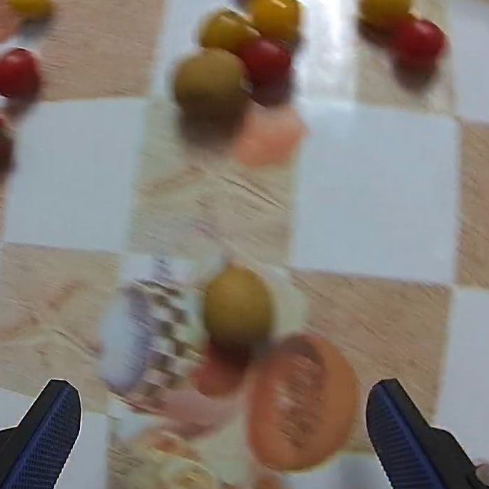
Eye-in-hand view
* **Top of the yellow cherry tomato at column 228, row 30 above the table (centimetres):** 1.8
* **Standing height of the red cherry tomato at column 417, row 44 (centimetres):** 1.8
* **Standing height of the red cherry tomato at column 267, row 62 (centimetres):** 1.7
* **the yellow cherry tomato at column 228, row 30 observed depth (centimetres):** 14.9
